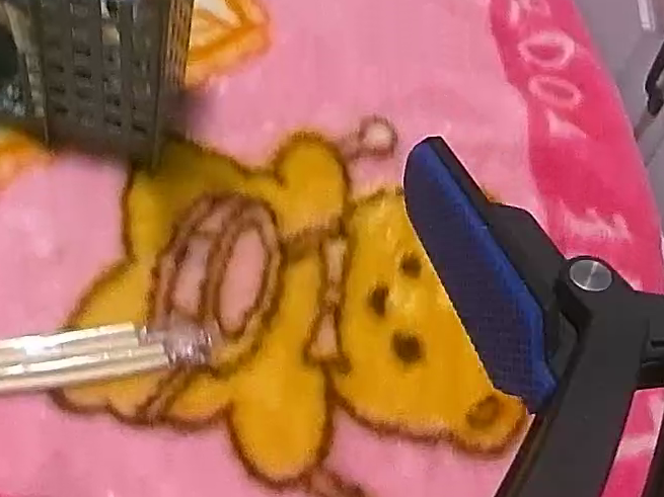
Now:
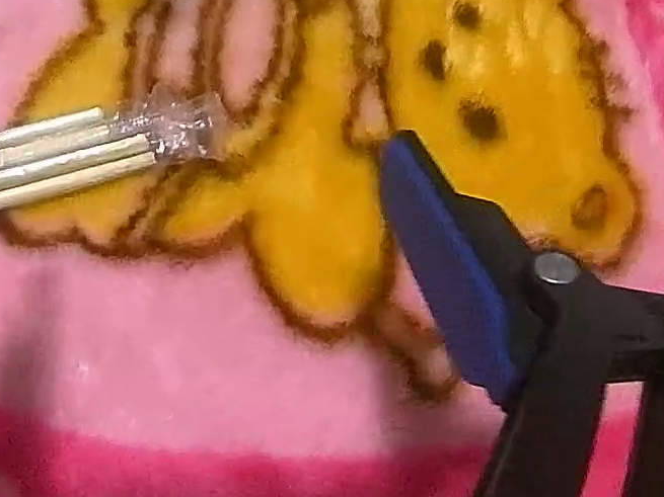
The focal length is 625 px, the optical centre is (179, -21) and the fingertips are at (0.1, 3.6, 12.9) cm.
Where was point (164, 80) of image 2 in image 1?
[178, 305]
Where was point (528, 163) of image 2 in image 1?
[438, 379]
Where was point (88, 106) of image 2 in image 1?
[123, 320]
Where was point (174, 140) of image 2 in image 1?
[183, 349]
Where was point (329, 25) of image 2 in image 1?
[303, 271]
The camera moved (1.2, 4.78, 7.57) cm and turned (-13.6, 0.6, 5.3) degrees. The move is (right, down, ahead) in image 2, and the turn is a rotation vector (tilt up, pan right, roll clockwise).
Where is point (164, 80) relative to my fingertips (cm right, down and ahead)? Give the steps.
In image 1: (178, 305)
Lens distortion: too large to triangulate
Depth by eye ~ 19.5 cm
Right of the camera = (x - centre x) * depth / focal length = (164 - 179) * 19.5 / 625 = -0.5 cm
Down from the camera = (y - centre y) * depth / focal length = (80 - (-21)) * 19.5 / 625 = 3.2 cm
Offset = (right, down, depth) - fingertips = (-0.5, 3.2, 19.5) - (0.1, 3.6, 12.9) = (-0.6, -0.4, 6.6) cm
Between the fingers? no
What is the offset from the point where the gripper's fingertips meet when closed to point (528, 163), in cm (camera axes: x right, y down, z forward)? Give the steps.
In image 1: (438, 379)
Lens distortion: too large to triangulate
Depth by eye ~ 16.7 cm
Right of the camera ~ 10.9 cm
Down from the camera ~ 5.8 cm
Offset = (right, down, depth) - fingertips = (10.9, 5.8, 16.7) - (0.1, 3.6, 12.9) = (10.8, 2.2, 3.8) cm
Between the fingers? no
